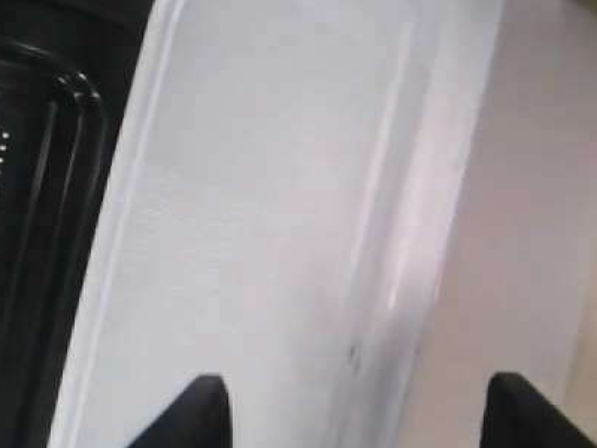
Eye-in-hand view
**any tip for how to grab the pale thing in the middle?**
pinch it gently by its raised rim

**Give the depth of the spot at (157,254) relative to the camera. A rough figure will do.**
~21 centimeters

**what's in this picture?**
a blurry close-up of a pale, smooth plastic-looking surface with a raised rim, next to something black with molded ridges, with two dark gripper tips at the bottom.

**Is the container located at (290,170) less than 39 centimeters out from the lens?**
yep

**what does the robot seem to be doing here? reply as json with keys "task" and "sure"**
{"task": "possibly reaching toward or into a pale container-like object with an open gripper", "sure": false}

